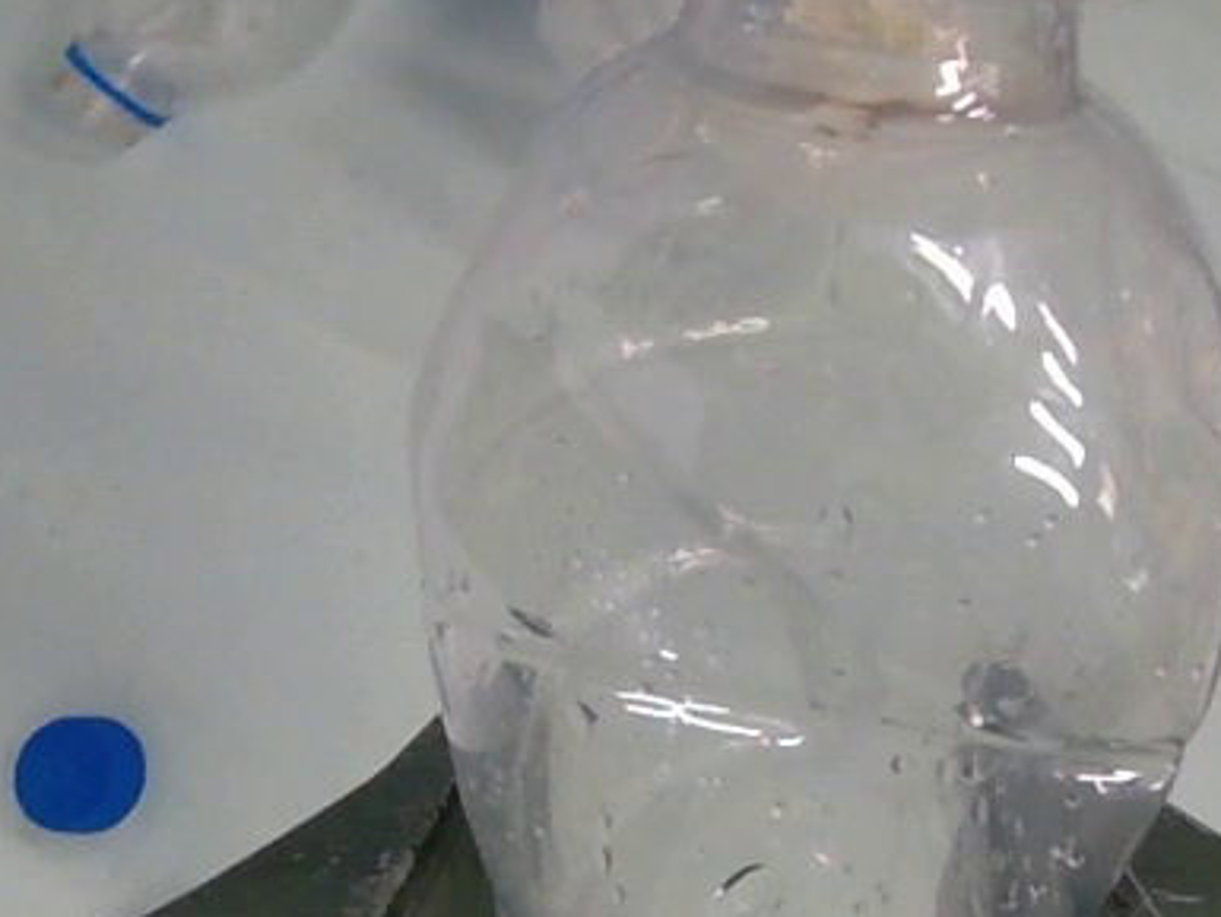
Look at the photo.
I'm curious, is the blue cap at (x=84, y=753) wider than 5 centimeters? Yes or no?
No.
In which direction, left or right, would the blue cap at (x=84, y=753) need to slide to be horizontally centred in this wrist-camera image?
Right.
